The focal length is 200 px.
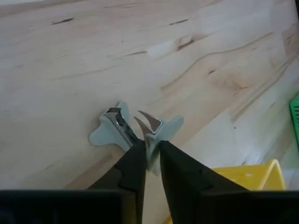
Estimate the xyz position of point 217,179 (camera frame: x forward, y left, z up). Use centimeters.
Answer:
(6.5, -2.2, -2.2)

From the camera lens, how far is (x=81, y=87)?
123mm

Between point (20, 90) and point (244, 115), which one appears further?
point (244, 115)

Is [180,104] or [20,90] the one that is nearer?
[20,90]

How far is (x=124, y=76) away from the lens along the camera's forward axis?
0.14m

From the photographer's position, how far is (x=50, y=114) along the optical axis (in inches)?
4.36

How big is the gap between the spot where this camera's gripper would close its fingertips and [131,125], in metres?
0.04

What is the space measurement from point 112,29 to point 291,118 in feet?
1.15

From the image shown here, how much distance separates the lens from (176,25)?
183 mm

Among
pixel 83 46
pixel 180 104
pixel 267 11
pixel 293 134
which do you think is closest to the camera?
pixel 83 46

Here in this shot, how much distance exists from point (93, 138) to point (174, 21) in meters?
0.13

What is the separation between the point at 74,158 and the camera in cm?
11.8

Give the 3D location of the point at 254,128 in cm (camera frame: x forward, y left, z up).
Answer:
(26.9, -13.6, -2.1)

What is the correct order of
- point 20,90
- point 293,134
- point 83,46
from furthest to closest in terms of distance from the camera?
point 293,134 > point 83,46 > point 20,90

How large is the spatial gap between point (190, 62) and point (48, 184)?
0.15 metres

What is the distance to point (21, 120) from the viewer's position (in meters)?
0.10

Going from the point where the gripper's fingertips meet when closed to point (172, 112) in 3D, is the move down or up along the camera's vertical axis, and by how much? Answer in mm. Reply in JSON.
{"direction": "up", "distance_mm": 20}

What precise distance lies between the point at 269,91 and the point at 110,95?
26.3cm

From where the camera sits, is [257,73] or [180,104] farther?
[257,73]

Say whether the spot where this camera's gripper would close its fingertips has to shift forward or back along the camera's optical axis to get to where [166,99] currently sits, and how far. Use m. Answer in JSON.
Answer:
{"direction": "forward", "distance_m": 0.060}

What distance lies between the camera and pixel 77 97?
0.397ft

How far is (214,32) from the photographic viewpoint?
0.22 meters

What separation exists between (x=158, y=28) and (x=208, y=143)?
0.387 feet

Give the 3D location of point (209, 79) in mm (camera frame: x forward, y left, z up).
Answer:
(211, -60, 33)

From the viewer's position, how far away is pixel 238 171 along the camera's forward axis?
16.8 centimetres

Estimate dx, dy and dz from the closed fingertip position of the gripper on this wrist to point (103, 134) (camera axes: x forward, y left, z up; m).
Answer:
(0.020, 0.032, 0.005)

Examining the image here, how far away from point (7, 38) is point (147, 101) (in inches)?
3.83
